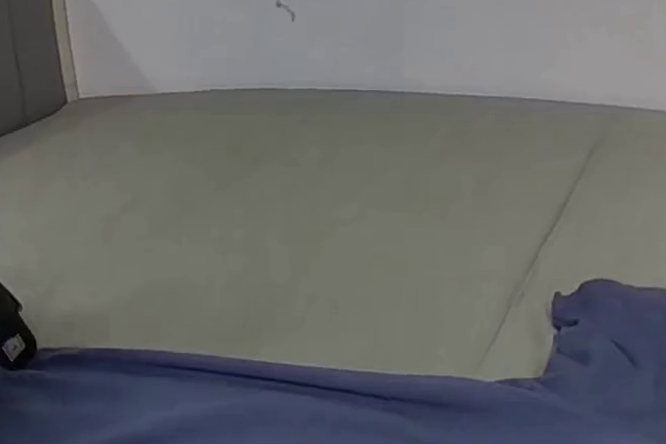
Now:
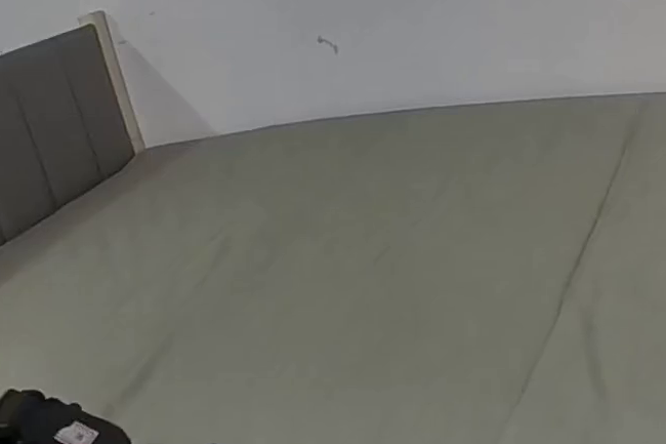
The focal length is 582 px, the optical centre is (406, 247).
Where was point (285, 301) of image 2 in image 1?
[183, 268]
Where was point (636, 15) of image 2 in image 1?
[617, 23]
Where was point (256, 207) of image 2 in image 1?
[177, 165]
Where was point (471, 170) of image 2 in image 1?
[420, 155]
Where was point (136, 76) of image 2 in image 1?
[81, 20]
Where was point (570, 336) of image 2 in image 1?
[518, 347]
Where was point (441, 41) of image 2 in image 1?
[406, 22]
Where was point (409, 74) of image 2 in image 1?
[367, 52]
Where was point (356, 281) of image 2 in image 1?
[269, 255]
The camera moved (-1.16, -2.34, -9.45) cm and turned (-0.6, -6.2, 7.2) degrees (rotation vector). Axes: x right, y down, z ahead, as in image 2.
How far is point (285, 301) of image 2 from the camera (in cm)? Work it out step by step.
Same point in image 1: (183, 268)
Lens distortion: too large to triangulate
Depth ≈ 61.3 cm
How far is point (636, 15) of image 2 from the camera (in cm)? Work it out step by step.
Same point in image 1: (617, 23)
Lens distortion: too large to triangulate
Depth ≈ 104.8 cm
